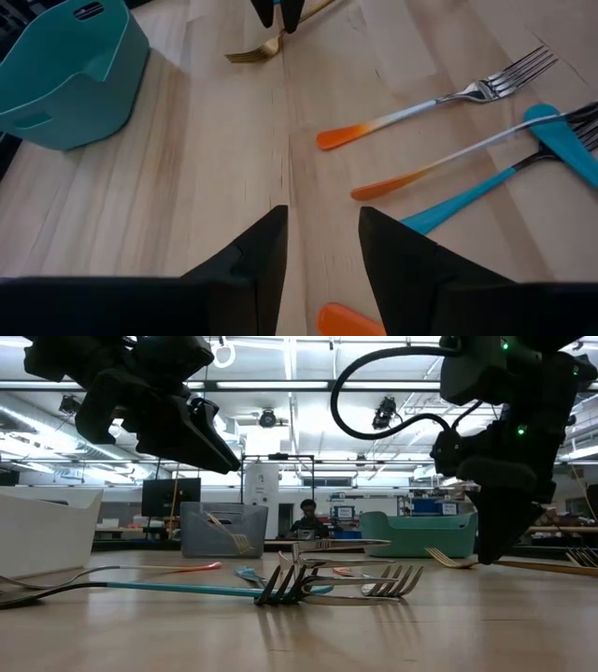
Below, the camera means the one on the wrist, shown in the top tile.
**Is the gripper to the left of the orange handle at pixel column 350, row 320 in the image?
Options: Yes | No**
Yes

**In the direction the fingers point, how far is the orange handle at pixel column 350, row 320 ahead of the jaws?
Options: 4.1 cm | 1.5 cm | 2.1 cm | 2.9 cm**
4.1 cm

